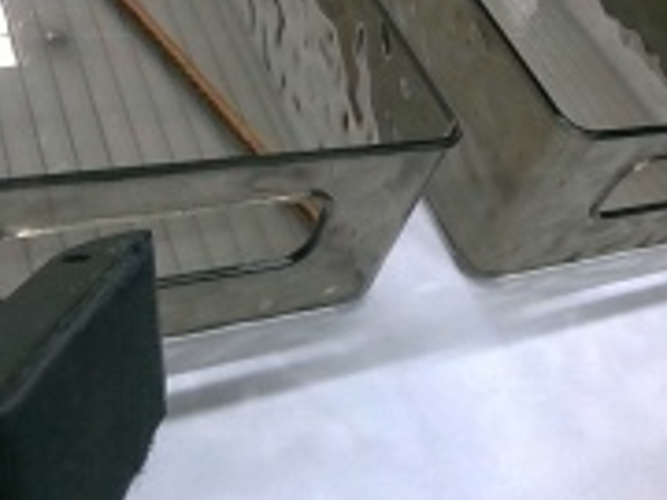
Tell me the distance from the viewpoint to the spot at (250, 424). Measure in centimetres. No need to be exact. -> 23 cm
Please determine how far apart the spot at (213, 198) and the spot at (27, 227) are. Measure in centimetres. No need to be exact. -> 4 cm
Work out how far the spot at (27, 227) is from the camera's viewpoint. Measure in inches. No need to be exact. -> 7 in
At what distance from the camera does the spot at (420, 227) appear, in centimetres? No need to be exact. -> 29 cm
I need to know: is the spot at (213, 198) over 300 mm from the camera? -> no
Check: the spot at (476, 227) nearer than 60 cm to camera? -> yes
